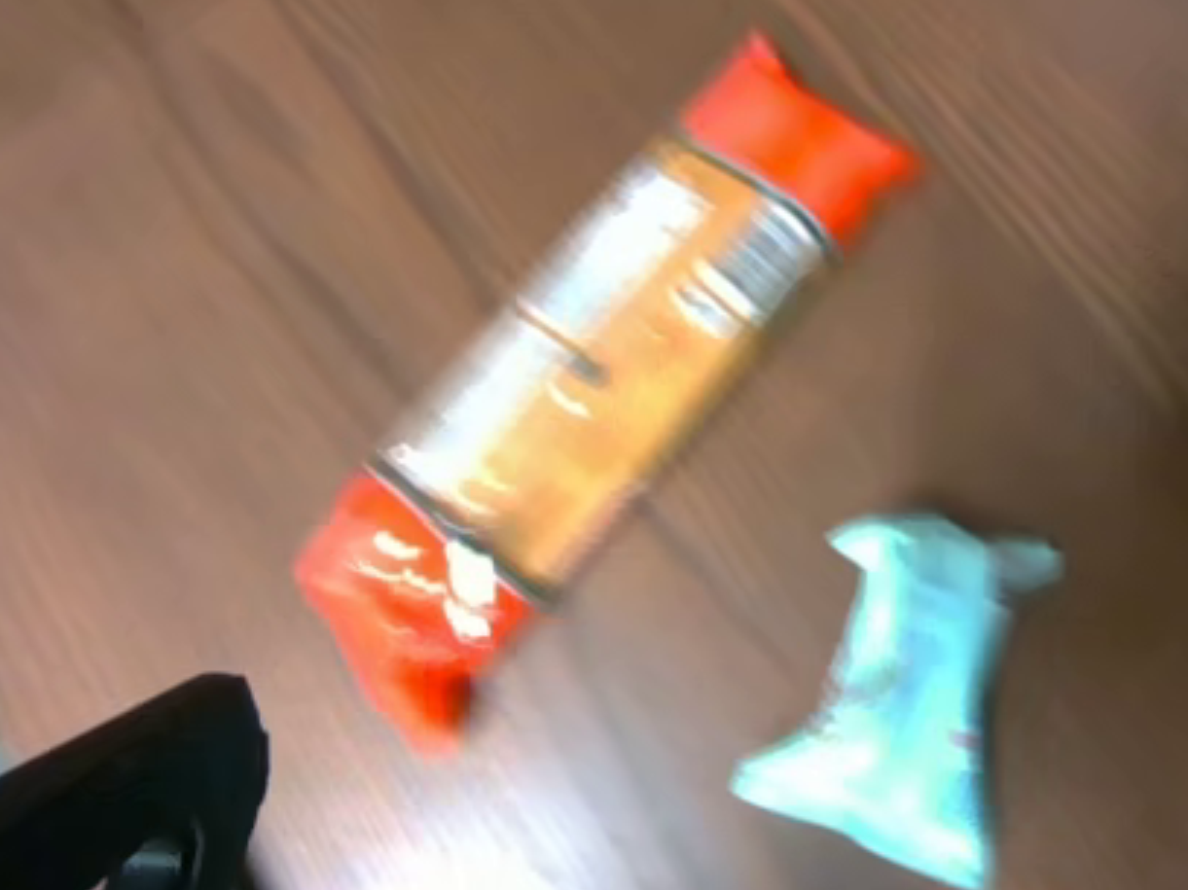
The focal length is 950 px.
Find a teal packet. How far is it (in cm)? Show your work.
Location: (874, 771)
Opposite edges: (858, 842), (968, 534)
Size in pixels = √((968 - 858)² + (842 - 534)²) = 327 px
Physical size ≈ 10.9 cm
Depth = focal length × physical size / size in pixels = 950 × 10.9 / 327 = 31.7 cm
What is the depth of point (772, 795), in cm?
31.7
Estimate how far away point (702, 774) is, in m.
0.347
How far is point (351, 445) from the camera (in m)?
0.396
